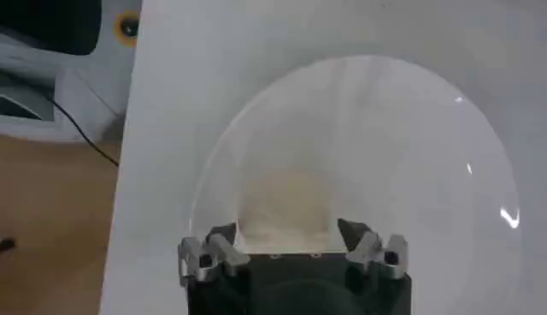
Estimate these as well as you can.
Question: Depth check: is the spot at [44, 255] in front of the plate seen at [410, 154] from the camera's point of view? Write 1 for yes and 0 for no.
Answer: 0

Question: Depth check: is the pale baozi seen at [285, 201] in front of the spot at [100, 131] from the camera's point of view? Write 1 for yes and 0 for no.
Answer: 1

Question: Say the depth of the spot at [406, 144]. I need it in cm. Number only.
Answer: 26.0

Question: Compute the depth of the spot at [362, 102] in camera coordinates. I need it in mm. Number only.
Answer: 246

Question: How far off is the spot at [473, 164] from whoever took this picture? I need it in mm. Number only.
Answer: 266

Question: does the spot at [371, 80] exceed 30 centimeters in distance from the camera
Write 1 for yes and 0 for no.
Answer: 0

